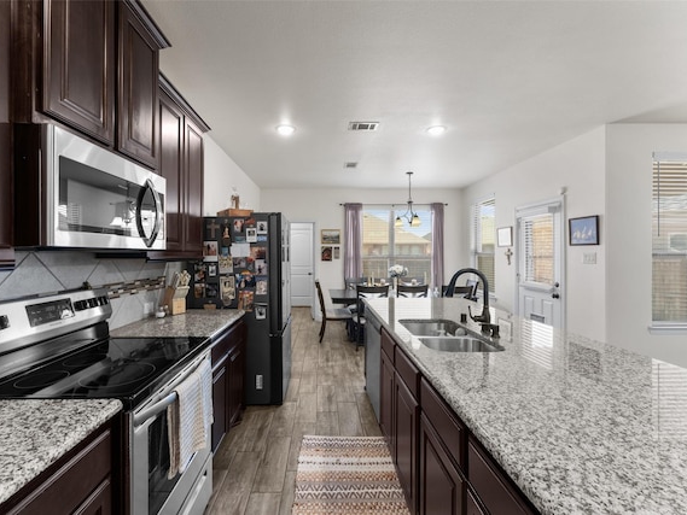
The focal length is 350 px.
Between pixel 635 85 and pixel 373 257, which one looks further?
pixel 373 257

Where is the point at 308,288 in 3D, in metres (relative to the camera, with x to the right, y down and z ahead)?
(-0.80, 0.70, 7.87)

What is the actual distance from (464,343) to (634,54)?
2.19m

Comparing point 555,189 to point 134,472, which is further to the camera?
point 555,189

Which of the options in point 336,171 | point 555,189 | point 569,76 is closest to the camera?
point 569,76

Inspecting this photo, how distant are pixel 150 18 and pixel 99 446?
190cm

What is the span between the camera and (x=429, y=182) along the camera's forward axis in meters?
6.70

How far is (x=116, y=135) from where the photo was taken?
4.89 feet

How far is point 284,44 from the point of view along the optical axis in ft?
6.97

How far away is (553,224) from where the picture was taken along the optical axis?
14.8 ft

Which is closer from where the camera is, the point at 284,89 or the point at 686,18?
the point at 686,18

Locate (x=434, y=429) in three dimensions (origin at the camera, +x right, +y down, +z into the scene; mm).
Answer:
(331, 634, 1305)

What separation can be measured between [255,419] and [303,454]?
0.65 m

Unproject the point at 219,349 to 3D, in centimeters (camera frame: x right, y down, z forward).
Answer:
(-79, 58, 220)

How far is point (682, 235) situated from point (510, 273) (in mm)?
2048

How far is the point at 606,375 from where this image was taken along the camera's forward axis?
126cm

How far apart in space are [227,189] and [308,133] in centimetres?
152

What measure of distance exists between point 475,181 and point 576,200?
2710 mm

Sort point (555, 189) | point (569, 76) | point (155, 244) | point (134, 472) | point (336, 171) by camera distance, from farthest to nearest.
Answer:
point (336, 171), point (555, 189), point (569, 76), point (155, 244), point (134, 472)

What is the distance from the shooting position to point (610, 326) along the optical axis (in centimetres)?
368

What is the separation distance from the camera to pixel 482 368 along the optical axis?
1.32 meters

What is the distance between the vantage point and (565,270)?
4.28m

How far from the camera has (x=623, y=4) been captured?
1860 mm
